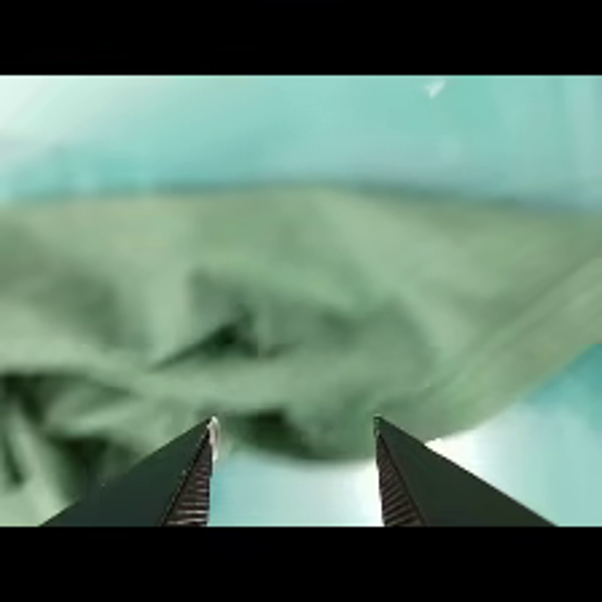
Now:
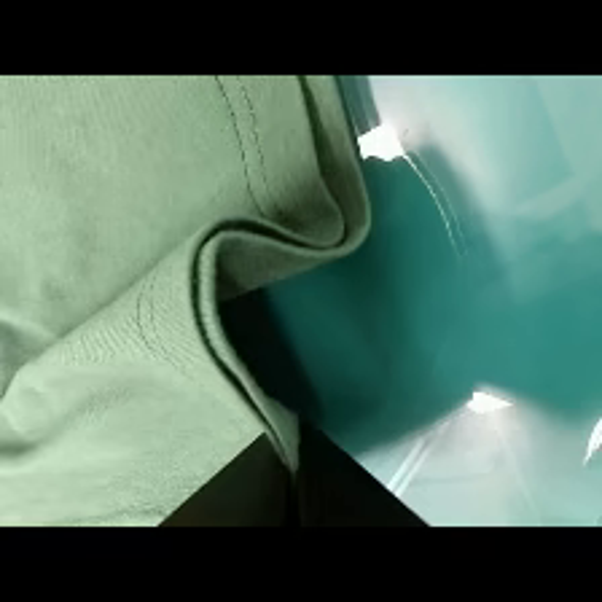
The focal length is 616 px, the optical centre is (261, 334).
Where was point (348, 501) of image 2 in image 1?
on the gripper
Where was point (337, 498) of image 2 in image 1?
on the gripper
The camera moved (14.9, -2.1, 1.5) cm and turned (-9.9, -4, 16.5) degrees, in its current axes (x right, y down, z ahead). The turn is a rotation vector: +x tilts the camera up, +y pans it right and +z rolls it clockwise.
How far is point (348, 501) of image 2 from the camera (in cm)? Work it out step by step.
Match in image 1: it moves with the camera, so can't triangulate
Depth ≈ 13.6 cm
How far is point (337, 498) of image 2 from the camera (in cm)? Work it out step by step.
Match in image 1: it moves with the camera, so can't triangulate
Depth ≈ 13.8 cm
